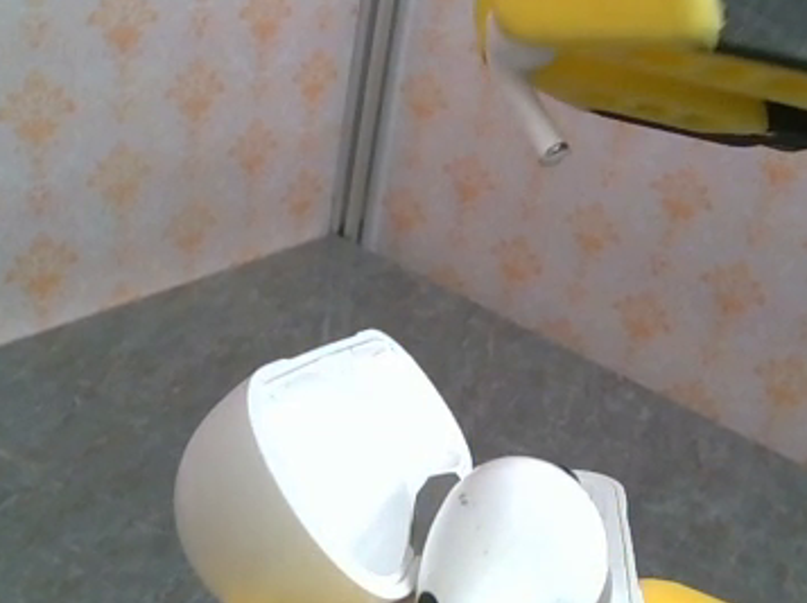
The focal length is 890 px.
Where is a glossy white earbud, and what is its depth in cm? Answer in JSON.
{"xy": [514, 554], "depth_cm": 6.9}
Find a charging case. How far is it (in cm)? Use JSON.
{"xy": [304, 470], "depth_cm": 6.9}
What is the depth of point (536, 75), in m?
0.170
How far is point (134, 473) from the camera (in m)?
0.556
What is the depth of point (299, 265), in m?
0.853
